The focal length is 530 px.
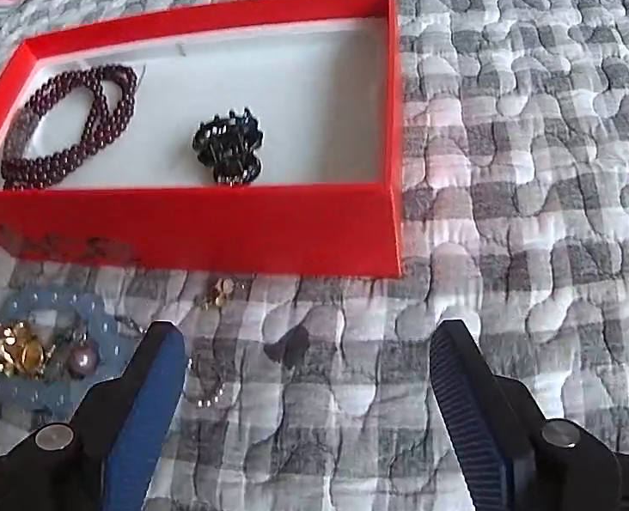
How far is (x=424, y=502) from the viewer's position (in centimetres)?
14.9

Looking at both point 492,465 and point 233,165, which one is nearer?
point 492,465

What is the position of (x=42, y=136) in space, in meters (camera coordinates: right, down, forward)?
(-0.121, -0.050, 0.209)

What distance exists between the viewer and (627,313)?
0.542ft

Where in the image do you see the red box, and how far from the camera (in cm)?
(190, 221), 16.7 cm

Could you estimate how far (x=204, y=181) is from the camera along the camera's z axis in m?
0.178

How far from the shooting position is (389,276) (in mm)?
188

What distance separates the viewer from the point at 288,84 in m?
0.189

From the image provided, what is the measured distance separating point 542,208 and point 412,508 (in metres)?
0.121

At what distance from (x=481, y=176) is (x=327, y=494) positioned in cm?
13.2

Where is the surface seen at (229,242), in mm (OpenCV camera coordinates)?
(-29, -4, 178)

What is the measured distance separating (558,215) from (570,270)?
0.92 inches

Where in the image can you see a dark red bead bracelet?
(70,126)

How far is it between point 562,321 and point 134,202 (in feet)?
0.492

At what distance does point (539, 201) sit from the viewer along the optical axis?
7.57 inches

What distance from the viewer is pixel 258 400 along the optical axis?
176 mm

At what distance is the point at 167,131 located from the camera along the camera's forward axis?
19.4 cm

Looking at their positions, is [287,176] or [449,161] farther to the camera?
[449,161]

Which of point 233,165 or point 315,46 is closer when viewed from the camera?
point 233,165
